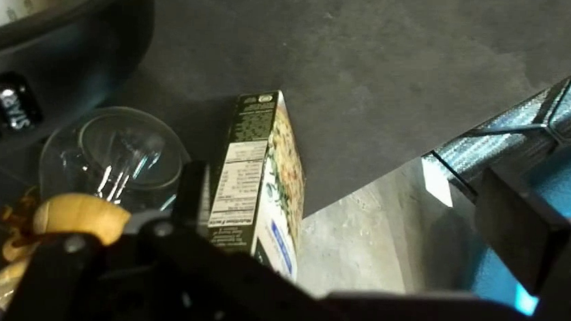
Prompt: Camera-wise, point [437, 81] or the box at [253, 178], which is closer?
Response: the box at [253, 178]

Prompt: Am I right that point [356, 163] is closer to the camera than point [247, 58], or not? Return a boolean.
Response: false

Prompt: Is point [319, 264] nearer to the camera than point [62, 185], or the other way round?
Response: point [62, 185]

Prompt: Along the viewing direction, how far away is point [309, 179]?
Response: 46.5 cm

Prompt: What's the z-distance of point [122, 193] from the camera?
Response: 44.7 cm

